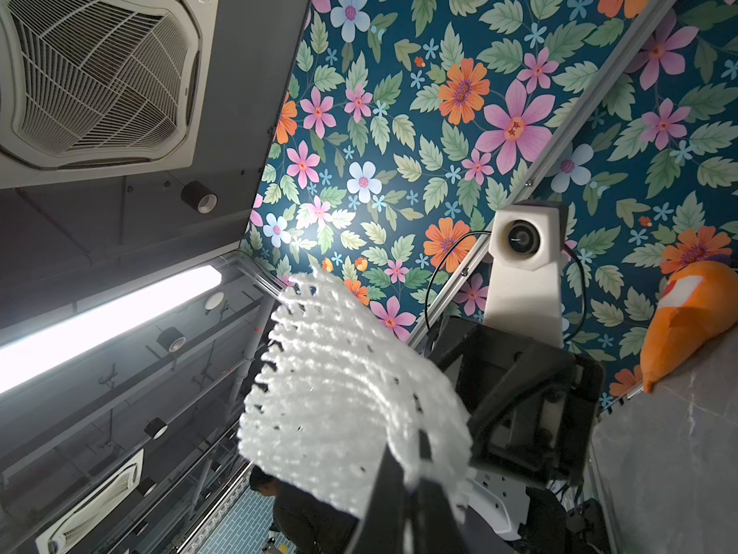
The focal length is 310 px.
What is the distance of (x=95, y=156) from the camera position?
1.552 meters

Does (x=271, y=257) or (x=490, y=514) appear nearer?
(x=490, y=514)

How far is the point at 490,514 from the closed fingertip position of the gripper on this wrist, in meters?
0.456

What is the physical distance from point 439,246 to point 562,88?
0.349 metres

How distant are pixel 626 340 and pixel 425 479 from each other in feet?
2.433

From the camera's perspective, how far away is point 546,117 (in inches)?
20.27

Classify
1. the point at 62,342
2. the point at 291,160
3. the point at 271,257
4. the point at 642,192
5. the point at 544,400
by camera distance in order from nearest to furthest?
the point at 544,400, the point at 642,192, the point at 62,342, the point at 291,160, the point at 271,257

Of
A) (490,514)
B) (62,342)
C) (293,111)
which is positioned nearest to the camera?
(490,514)

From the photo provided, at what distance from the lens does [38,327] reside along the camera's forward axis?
0.594m

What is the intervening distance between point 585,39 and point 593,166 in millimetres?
190

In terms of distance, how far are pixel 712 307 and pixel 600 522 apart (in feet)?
1.188

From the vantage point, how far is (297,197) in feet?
2.585

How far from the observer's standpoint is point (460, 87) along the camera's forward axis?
0.554 meters

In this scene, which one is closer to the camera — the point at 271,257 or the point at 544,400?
the point at 544,400

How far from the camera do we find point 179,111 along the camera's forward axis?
1682 millimetres

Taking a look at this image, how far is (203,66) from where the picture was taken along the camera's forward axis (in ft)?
5.279

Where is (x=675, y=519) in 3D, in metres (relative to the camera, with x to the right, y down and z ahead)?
(0.408, 0.302, 0.378)

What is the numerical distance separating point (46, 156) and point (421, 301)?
5.415 feet

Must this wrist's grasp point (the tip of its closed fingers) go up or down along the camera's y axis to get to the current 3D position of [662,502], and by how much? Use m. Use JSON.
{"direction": "down", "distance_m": 0.250}

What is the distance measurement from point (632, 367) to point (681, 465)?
24.5 centimetres

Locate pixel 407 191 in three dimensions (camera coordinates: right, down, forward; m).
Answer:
(0.088, -0.175, 0.670)

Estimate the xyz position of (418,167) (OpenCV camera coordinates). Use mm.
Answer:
(108, -215, 640)

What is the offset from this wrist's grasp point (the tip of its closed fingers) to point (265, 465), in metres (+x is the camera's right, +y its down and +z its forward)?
(-0.049, 0.019, 0.029)

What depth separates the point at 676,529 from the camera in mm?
370

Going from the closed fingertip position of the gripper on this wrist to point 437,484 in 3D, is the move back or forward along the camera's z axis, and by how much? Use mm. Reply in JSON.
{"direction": "back", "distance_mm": 20}

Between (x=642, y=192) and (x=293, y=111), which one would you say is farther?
(x=293, y=111)

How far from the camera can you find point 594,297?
595 millimetres
